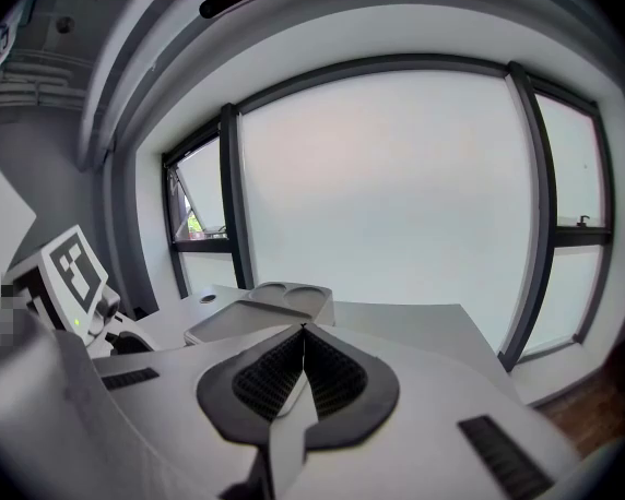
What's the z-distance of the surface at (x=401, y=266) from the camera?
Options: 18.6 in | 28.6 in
28.6 in
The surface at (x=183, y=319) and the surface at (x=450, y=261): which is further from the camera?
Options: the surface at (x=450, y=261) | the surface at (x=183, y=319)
the surface at (x=450, y=261)
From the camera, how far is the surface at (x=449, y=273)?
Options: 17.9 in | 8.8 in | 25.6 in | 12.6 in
25.6 in
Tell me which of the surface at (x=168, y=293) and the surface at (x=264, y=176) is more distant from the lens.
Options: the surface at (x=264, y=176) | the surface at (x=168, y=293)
the surface at (x=168, y=293)
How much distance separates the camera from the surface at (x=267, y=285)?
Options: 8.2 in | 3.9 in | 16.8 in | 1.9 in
16.8 in
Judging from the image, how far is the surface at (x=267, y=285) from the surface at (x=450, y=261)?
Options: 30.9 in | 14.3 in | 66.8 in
30.9 in
